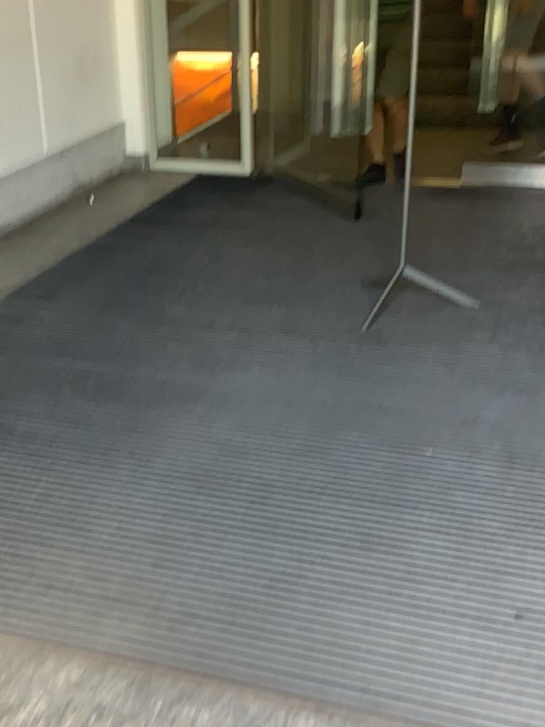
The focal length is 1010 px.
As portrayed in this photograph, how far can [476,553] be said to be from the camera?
249cm

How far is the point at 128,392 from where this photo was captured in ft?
10.9

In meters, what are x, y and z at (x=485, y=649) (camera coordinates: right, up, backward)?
(0.45, -0.60, -2.15)

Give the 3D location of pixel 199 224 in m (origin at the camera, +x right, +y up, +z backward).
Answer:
(-0.36, 0.68, -4.97)

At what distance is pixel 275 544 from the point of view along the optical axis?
252 centimetres

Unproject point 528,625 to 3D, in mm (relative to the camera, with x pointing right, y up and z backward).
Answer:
(555, -569, -2226)

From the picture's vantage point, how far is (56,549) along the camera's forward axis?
8.15 feet

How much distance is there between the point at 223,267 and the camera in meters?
4.41

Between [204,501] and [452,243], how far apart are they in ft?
7.82

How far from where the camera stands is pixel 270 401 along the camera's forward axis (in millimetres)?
3238

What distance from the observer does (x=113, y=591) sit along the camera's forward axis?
232 centimetres

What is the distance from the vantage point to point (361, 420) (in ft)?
10.2

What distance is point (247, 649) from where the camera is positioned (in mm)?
2131
